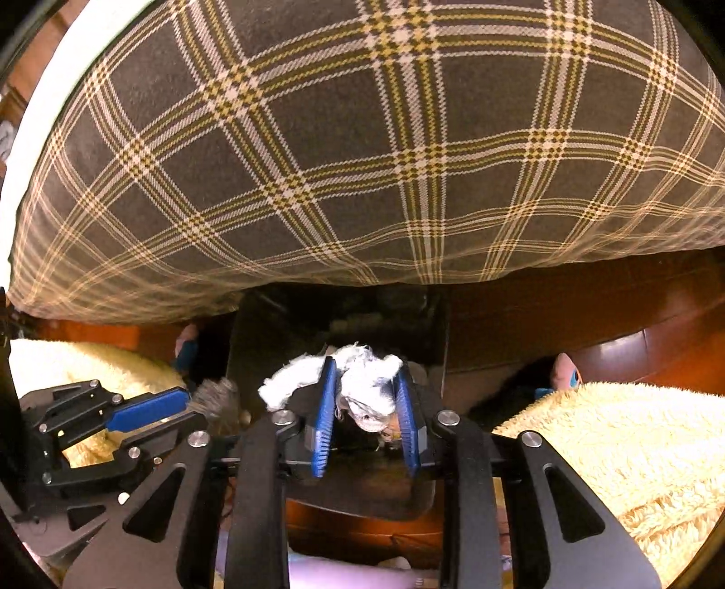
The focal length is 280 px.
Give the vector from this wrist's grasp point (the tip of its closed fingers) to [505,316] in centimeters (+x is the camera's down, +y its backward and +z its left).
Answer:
(-1.3, -21.5, -19.4)

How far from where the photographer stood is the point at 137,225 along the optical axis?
83 millimetres

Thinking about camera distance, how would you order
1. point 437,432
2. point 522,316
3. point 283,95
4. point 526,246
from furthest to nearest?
point 522,316 > point 526,246 > point 437,432 > point 283,95

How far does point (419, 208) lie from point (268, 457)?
90 mm

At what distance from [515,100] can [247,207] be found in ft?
0.281

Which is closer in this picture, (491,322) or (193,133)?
(193,133)

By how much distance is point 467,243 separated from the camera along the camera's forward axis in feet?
0.390

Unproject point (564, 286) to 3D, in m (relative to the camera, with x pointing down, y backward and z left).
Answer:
(-0.019, -0.337, -0.302)

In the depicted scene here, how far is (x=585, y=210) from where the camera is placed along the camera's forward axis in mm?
87

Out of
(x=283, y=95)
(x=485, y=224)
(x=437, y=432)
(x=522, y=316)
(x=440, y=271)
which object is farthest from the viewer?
(x=522, y=316)

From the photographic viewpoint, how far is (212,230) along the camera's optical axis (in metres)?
0.091

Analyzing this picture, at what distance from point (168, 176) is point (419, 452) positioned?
0.368ft

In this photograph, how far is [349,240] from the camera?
10.6cm

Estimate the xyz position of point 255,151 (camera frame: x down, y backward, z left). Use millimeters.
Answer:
(-40, -64, 29)

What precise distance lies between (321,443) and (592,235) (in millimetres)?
158

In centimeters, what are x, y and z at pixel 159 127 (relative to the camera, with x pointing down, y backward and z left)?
(-4.7, -5.1, 5.6)

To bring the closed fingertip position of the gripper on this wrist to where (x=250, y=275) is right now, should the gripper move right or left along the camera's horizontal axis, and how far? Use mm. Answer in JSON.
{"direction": "left", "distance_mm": 55}

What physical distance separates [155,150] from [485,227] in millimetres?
122

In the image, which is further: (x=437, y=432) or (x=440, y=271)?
(x=440, y=271)

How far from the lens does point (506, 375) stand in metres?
0.325

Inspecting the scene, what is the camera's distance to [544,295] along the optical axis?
1.117 ft

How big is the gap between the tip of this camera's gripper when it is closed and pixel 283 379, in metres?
0.040

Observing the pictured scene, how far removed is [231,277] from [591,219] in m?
0.175

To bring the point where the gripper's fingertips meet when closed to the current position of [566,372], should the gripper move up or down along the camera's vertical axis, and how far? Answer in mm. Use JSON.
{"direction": "down", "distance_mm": 56}

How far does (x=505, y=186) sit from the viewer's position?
79 millimetres

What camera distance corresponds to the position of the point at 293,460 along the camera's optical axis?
0.064m

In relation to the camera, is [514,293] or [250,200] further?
[514,293]
